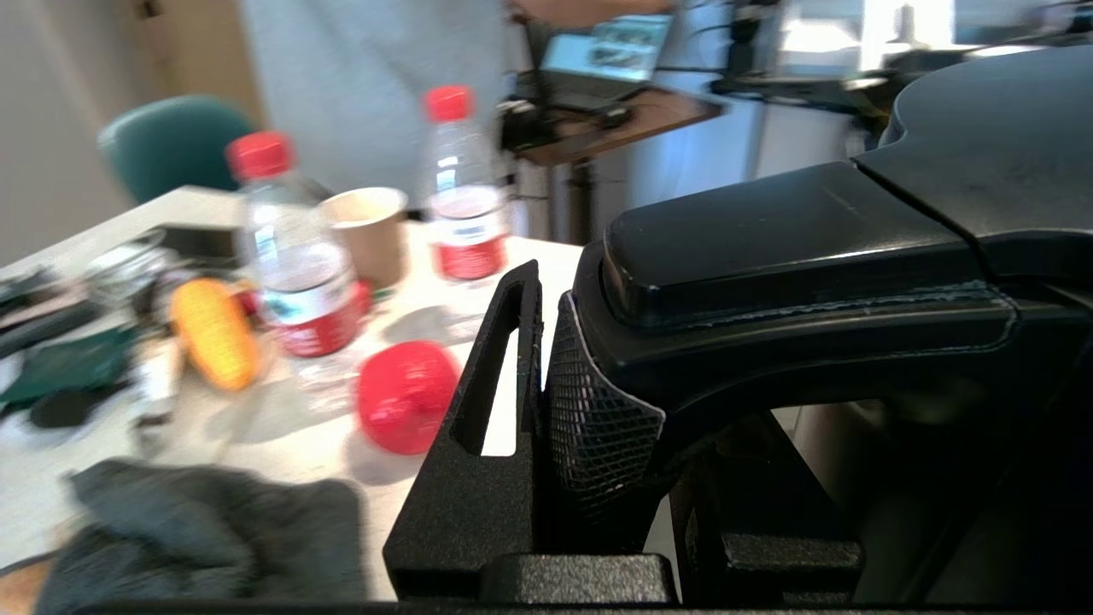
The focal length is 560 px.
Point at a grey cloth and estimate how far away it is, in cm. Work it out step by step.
Pixel: (213, 530)
Opposite edges: (71, 537), (364, 524)
Apparent size = √((364 - 71)² + (537 - 524)²) = 293 px
Real size ≈ 16.3 cm
Depth = focal length · real size / apparent size = 560 · 16.3 / 293 = 31.2 cm
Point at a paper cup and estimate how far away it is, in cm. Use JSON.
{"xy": [367, 231], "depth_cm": 51.1}
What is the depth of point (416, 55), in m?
0.755
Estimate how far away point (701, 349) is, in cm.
6.6
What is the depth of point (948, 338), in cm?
6.3
